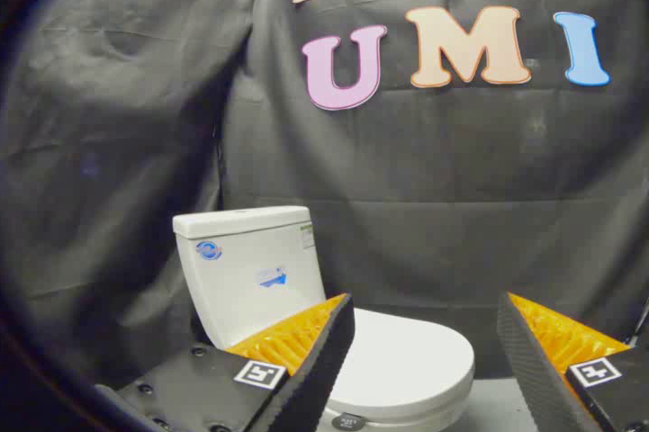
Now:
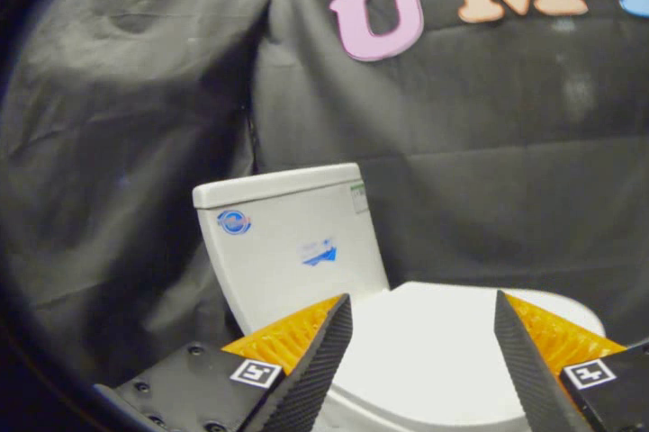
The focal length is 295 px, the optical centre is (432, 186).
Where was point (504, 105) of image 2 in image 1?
[438, 165]
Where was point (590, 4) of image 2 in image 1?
[535, 73]
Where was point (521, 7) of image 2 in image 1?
[468, 75]
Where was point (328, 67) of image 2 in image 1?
[292, 109]
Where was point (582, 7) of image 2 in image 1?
[526, 77]
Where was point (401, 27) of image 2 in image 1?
[359, 82]
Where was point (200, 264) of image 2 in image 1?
[170, 274]
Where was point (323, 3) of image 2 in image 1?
[297, 44]
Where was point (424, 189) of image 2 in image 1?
[362, 229]
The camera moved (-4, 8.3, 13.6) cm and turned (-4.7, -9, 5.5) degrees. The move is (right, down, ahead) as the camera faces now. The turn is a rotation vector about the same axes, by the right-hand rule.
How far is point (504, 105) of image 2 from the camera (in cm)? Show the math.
Match in image 1: (438, 165)
Lens distortion: too large to triangulate
Depth by eye ≈ 69.1 cm
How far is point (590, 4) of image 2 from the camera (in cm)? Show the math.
Match in image 1: (535, 73)
Lens distortion: too large to triangulate
Depth by eye ≈ 55.7 cm
